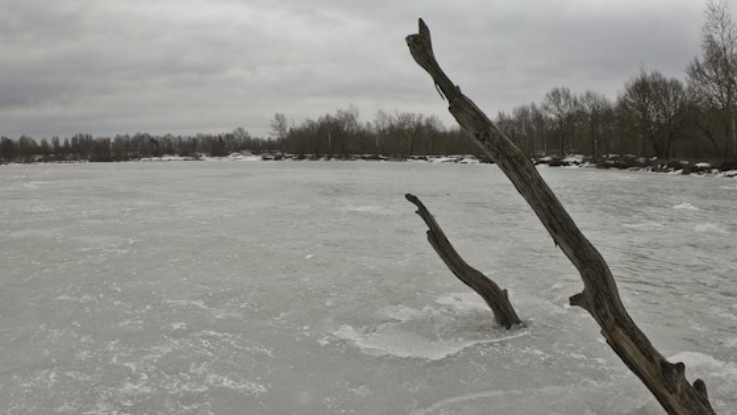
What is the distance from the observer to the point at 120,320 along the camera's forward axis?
6.38 meters

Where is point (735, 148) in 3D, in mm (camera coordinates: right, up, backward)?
(35329, 5705, -53330)

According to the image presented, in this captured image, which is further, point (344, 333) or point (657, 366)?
point (344, 333)

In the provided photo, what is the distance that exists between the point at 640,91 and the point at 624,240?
5490 centimetres

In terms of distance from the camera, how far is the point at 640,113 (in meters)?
59.4

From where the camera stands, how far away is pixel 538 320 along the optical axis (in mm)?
6378

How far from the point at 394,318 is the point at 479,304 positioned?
1.20 m

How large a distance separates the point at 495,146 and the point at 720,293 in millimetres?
5773

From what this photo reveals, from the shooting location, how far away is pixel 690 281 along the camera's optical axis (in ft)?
27.1

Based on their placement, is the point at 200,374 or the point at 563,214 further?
the point at 200,374

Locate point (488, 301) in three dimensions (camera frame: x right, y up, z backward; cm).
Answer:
(133, -103, -613)

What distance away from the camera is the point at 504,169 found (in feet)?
12.0

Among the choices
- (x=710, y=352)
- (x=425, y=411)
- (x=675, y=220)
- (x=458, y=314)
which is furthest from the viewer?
(x=675, y=220)

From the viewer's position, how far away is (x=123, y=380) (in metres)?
4.79

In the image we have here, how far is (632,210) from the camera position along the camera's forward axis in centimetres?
1759

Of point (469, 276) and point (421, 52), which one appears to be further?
point (469, 276)

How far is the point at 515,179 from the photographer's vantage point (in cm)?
374

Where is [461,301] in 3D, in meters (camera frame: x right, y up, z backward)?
(1.21, -1.21, -7.21)

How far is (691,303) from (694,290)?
2.52 ft

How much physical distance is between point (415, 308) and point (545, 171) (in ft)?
150

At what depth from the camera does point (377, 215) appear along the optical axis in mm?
15884

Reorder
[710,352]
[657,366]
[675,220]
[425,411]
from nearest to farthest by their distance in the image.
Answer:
[657,366] → [425,411] → [710,352] → [675,220]

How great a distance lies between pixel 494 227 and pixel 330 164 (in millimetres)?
57522
